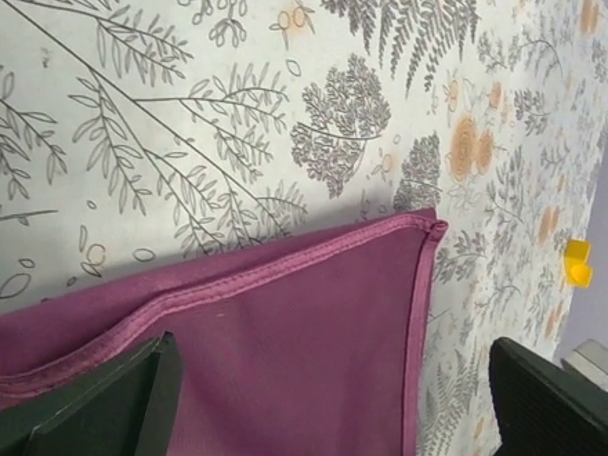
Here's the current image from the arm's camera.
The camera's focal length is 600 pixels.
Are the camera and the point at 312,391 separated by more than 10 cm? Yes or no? yes
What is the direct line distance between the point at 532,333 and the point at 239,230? approx. 51.9 cm
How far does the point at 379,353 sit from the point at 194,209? approx. 15.0 cm
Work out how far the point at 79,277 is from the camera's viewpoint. approx. 16.3 cm
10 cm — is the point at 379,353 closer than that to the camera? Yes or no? no
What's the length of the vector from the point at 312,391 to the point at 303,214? approx. 8.2 cm
